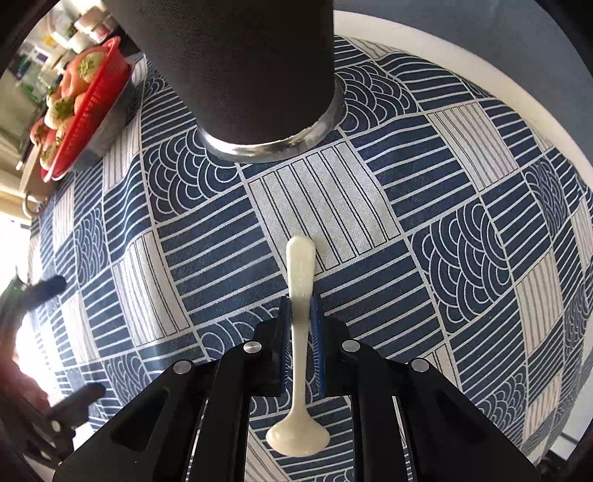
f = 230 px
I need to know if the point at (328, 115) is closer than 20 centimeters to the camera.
Yes.

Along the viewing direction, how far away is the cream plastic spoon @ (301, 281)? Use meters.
0.129 meters.

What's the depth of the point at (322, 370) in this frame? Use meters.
0.071 meters.

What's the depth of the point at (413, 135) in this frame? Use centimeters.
13.4 centimeters.

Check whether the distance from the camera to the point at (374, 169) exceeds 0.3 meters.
No.

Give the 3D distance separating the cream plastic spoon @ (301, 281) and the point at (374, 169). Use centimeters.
8.4 centimeters.

